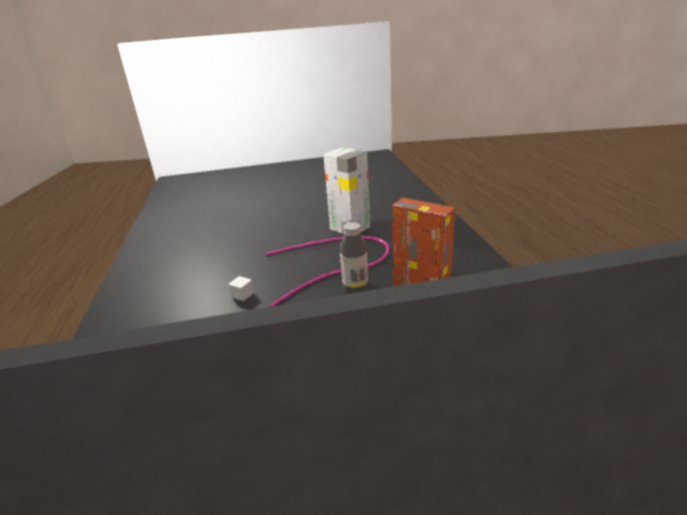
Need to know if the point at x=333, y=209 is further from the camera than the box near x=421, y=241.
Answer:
yes
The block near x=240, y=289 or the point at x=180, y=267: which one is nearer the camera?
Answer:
the block near x=240, y=289
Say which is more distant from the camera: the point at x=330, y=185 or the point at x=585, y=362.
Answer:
the point at x=330, y=185
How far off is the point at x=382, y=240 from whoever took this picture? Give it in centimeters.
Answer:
102 cm
